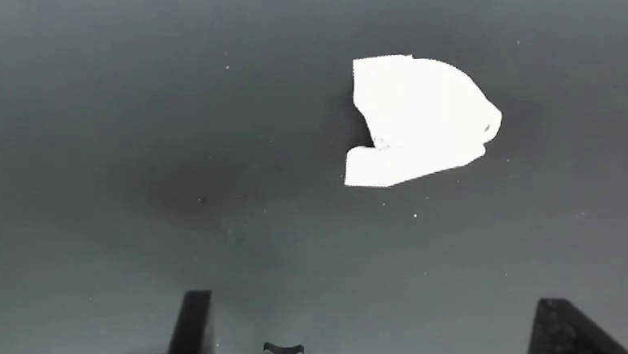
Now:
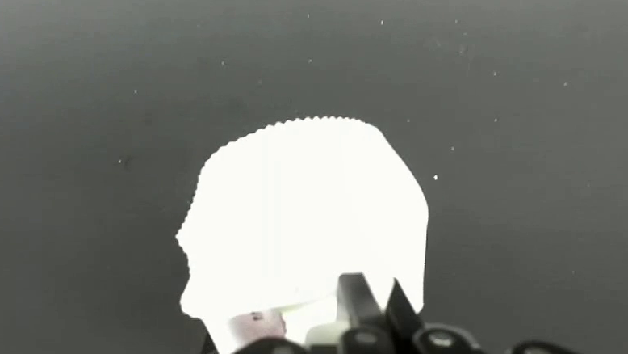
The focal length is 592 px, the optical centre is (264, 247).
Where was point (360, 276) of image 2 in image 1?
moved
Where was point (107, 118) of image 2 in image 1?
[191, 172]
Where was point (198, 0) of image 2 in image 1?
[255, 101]
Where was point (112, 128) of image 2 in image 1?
[194, 179]
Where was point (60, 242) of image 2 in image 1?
[159, 246]
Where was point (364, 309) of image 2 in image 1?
on the gripper
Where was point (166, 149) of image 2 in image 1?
[231, 192]
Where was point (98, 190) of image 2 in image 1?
[185, 216]
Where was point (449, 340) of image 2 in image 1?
on the gripper
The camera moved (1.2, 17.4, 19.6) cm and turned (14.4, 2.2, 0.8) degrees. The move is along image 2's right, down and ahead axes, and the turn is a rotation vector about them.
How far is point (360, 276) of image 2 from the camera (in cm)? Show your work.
Match in image 1: it moved, so can't triangulate
Depth: about 16.5 cm
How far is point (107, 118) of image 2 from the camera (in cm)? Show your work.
Match in image 1: (191, 172)
Lens distortion: small
With the camera's turn undone = (191, 172) rotated by (-14.4, -2.2, -0.8) degrees = (168, 323)
Shift in y = 323 - 118 = 205 px
Pixels from centre = 323 - 247 = 76 px
Depth = (focal length * move down - pixels from centre * move ahead) / shift = (592 * 17.4 - 76 * 19.6) / 205 = (10300.8 - 1489.6) / 205 = 8811.2 / 205 = 43.0 cm
